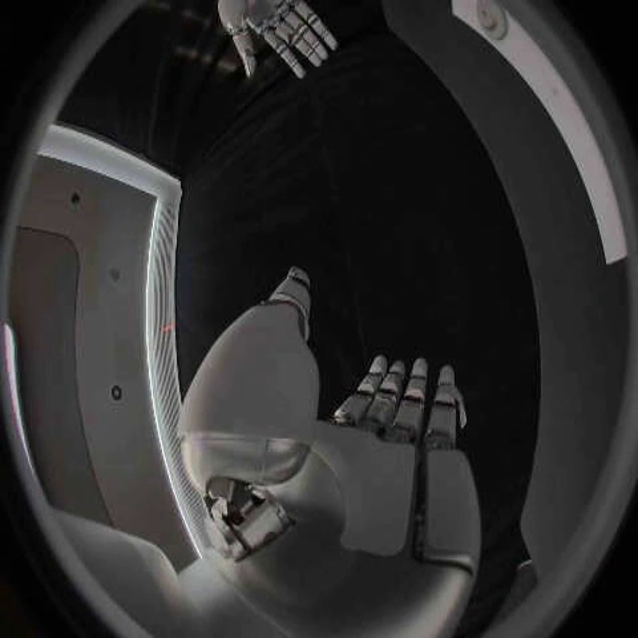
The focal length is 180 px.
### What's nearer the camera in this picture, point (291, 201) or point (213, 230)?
Point (291, 201).

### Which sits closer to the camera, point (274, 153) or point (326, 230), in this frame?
Point (326, 230).

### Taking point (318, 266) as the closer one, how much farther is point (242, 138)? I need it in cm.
About 36.3 cm.

